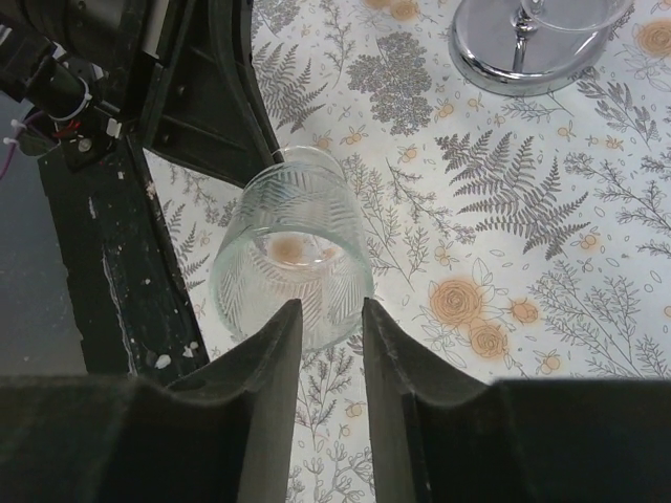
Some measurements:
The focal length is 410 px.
<question>What distance lies between the floral cloth at (518, 212) and the tips of the gripper?
1) 15.7 inches
2) 7.7 inches
3) 22.4 inches
4) 11.0 inches</question>
<answer>4</answer>
